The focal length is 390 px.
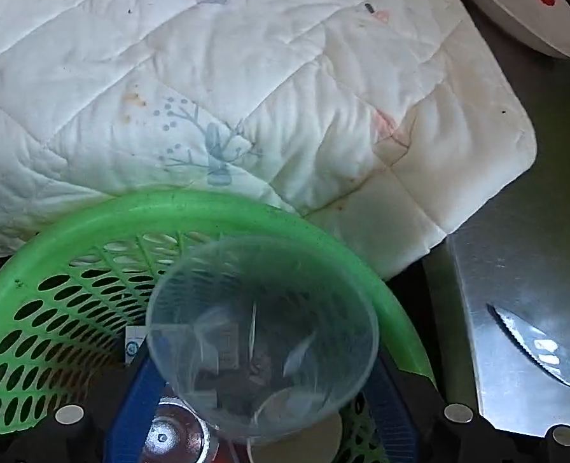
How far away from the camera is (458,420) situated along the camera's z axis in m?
0.073

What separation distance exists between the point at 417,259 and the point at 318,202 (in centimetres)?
6.4

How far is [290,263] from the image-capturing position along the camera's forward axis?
0.127 m

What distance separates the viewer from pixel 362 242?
20.8 centimetres

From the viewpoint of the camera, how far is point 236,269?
125mm

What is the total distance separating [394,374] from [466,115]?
0.160 metres

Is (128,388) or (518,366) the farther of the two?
(518,366)

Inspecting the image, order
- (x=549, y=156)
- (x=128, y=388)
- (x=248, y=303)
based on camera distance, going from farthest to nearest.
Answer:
(x=549, y=156)
(x=248, y=303)
(x=128, y=388)

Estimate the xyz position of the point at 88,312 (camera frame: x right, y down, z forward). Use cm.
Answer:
(-14.0, 5.8, 25.0)

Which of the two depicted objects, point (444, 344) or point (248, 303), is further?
point (444, 344)

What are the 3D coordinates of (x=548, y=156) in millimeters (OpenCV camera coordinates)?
(190, -54, 231)

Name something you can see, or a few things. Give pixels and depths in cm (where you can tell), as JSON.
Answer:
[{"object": "paper cup", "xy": [293, 456], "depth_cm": 25.0}, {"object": "green basket", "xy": [58, 240], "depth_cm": 17.9}, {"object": "quilt", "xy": [134, 30], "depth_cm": 18.3}, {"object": "clear plastic cup", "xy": [261, 336]}]

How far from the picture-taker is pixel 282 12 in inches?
8.10

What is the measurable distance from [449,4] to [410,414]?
0.287 m

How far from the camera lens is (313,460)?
0.251m

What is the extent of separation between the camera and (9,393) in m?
0.179

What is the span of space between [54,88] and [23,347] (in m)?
0.155

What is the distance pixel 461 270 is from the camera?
0.187 m
